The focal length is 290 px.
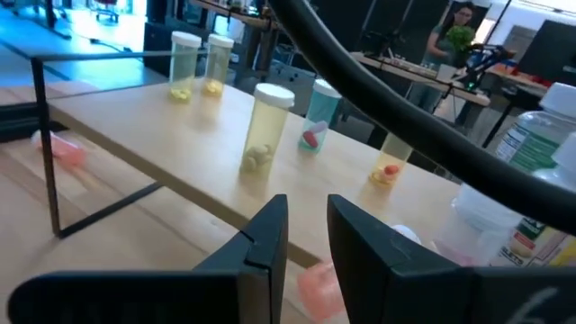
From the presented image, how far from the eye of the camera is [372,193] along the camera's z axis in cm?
23.7

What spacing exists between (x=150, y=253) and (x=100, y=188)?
4.92 inches

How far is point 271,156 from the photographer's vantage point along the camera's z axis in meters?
0.214

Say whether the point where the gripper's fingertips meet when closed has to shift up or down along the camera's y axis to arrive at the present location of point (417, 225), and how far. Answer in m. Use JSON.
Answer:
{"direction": "down", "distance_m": 0.030}

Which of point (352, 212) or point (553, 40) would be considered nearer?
point (352, 212)

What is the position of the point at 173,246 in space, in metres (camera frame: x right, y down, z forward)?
(-0.123, 0.094, 0.315)

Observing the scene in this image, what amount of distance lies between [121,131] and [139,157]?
3.5 centimetres

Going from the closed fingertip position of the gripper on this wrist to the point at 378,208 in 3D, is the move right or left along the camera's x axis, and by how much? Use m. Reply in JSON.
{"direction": "right", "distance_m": 0.059}

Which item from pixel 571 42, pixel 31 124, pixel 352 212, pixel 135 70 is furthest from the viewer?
pixel 135 70

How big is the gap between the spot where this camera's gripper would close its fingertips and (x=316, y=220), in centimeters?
8.2

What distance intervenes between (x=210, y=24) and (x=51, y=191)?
3.578 metres

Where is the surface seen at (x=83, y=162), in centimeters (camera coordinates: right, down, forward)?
(-27.6, 0.4, 39.2)

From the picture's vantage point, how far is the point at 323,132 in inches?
10.69

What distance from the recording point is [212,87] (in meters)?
0.334

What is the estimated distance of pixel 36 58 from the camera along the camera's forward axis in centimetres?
20.6

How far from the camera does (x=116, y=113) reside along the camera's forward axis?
0.235 m

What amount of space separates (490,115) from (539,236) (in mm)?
3399

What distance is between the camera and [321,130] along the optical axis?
0.887 feet

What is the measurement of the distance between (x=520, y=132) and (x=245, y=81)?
3.458m

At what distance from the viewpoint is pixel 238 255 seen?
0.062 m

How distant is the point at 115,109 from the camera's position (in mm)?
242

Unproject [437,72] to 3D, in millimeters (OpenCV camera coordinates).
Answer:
(1313, -756, 2501)

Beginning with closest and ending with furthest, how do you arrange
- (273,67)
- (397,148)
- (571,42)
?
1. (397,148)
2. (571,42)
3. (273,67)

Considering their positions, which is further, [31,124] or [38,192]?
[31,124]

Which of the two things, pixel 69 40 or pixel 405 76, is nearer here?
pixel 405 76

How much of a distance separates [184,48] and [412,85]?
9.226 ft

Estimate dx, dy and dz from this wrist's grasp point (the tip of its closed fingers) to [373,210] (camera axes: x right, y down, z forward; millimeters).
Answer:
(54, 19, 107)
